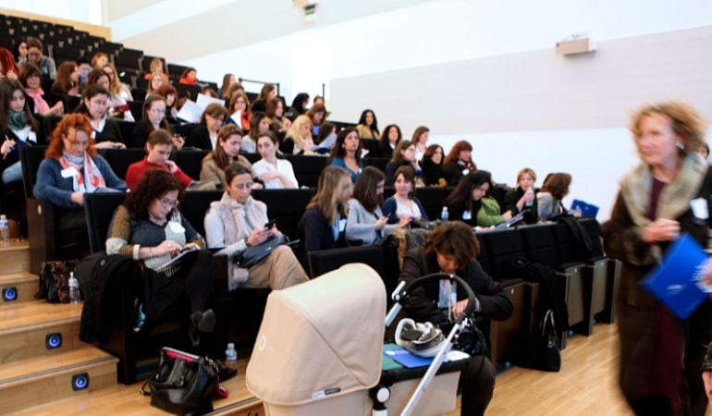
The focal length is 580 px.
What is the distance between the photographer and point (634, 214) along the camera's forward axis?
1982 mm

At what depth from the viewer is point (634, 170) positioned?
6.67 feet

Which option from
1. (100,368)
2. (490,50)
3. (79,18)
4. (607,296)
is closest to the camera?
(100,368)

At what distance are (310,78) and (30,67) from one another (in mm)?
5874

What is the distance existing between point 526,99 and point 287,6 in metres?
5.09

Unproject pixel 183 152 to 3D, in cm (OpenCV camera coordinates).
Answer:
(-137, -44, 460)

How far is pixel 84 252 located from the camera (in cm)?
348

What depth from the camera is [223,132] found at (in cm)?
437

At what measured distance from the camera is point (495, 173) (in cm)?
791

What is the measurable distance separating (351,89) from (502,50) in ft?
9.49

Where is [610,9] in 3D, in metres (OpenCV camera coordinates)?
(2.98, -2.32, 6.78)

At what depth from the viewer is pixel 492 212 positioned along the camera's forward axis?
5.49 metres

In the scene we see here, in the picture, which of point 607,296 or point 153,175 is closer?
point 153,175

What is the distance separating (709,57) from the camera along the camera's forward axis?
609 centimetres

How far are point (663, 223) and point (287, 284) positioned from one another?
2002mm

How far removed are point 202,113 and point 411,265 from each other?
3608 millimetres

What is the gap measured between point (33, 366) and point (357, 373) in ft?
5.93

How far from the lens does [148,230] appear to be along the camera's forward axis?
313 centimetres

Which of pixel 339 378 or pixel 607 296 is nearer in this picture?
pixel 339 378

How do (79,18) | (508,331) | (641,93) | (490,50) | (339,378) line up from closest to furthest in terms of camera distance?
1. (339,378)
2. (508,331)
3. (641,93)
4. (490,50)
5. (79,18)

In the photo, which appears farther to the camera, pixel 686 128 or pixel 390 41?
pixel 390 41

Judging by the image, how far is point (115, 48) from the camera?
9.99m

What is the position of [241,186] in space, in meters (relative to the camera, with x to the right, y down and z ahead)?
(-0.69, -0.13, 3.50)
